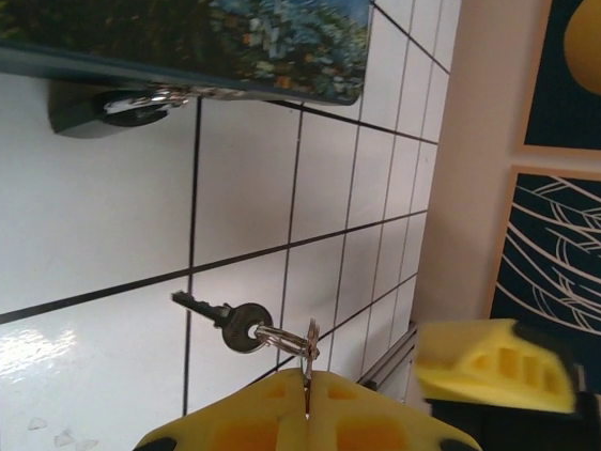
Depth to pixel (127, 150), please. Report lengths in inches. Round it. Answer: Measured from the camera, pixel (127, 150) is 7 inches away.
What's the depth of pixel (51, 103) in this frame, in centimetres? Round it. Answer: Seen from the camera, pixel (51, 103) lies at a depth of 15 centimetres.
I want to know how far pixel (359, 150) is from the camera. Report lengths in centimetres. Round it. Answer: From the viewpoint of this photo, pixel (359, 150) is 40 centimetres away.
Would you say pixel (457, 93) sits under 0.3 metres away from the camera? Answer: No.
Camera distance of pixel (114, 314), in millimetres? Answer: The z-distance from the camera to pixel (114, 314) is 194 millimetres.
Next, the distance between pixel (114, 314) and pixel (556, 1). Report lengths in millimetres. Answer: Measured in 3D, the distance from pixel (114, 314) to pixel (556, 1) is 701 millimetres.
